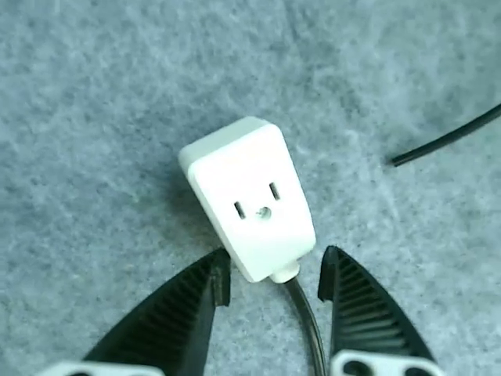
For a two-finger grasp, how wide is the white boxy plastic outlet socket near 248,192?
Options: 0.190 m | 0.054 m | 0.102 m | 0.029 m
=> 0.029 m
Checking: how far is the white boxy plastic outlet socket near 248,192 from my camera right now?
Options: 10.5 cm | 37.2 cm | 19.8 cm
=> 10.5 cm
